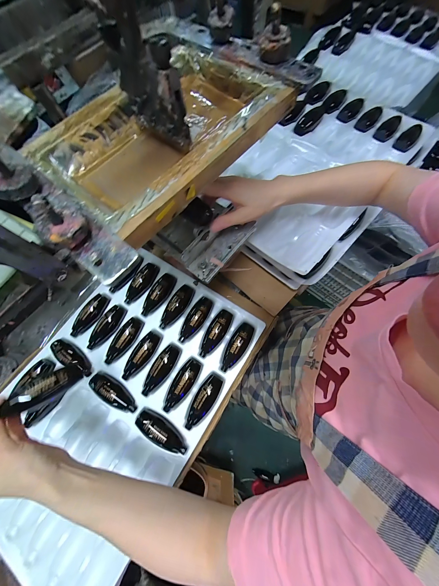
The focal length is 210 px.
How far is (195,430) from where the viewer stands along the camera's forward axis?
1.239 feet

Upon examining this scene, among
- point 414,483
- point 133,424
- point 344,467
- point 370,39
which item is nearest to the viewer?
point 414,483

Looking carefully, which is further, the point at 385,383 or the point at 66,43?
the point at 66,43

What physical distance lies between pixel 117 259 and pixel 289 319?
52.7cm

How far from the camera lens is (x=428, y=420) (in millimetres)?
135

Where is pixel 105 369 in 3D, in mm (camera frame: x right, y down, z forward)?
(-226, 152, 409)

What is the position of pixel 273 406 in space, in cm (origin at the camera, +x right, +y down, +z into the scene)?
(12.6, 26.3, 47.6)

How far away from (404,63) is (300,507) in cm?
108.6

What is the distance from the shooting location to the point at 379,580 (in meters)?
0.118

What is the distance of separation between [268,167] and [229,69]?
10.51 inches

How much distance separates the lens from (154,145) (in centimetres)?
22.9

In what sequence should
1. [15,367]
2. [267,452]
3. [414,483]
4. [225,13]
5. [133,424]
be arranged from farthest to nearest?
[267,452], [15,367], [133,424], [225,13], [414,483]

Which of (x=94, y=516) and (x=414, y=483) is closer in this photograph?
(x=414, y=483)

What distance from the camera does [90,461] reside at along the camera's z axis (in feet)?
1.179

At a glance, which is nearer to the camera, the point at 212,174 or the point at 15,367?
the point at 212,174

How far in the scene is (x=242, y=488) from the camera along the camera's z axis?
1.014m

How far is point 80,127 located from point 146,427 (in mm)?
439

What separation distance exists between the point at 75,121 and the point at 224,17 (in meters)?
0.192

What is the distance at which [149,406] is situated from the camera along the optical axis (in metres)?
0.388

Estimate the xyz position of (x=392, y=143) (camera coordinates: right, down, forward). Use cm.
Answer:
(40.6, -35.0, 48.2)

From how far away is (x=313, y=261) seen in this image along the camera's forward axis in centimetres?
37.3

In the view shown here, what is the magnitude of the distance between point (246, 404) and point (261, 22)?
3.074 ft

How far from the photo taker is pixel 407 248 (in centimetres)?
66.8
